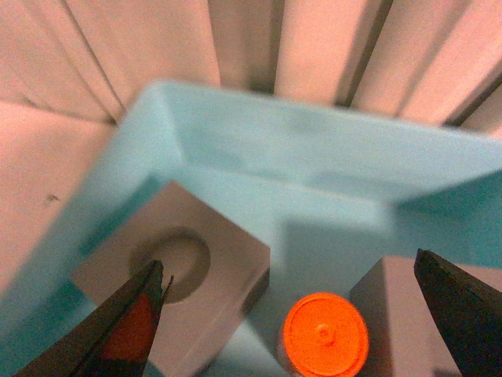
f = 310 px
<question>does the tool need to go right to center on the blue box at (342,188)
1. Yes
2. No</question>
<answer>1. Yes</answer>
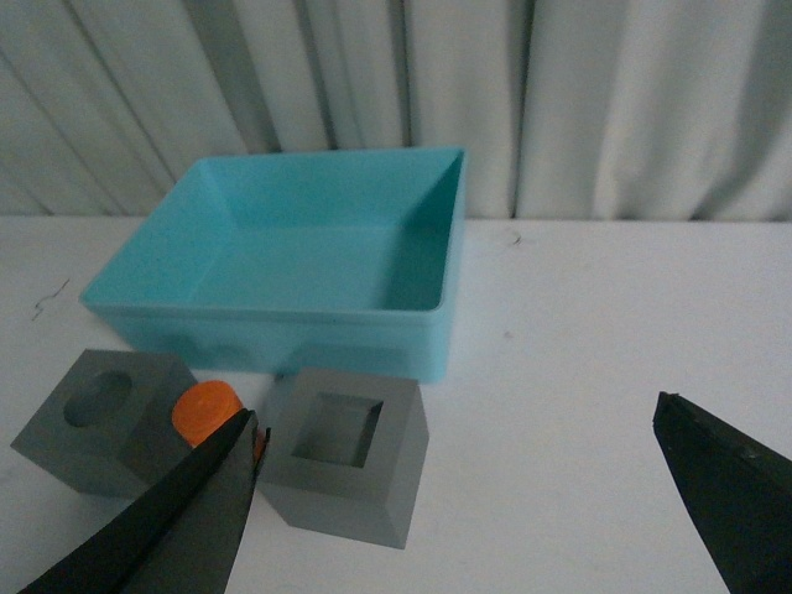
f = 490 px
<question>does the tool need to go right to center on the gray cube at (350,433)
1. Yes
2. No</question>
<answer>2. No</answer>
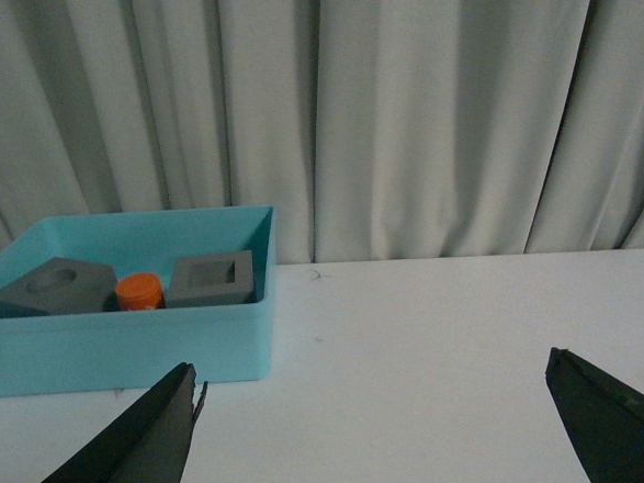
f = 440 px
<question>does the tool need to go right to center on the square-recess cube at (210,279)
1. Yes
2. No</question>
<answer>2. No</answer>
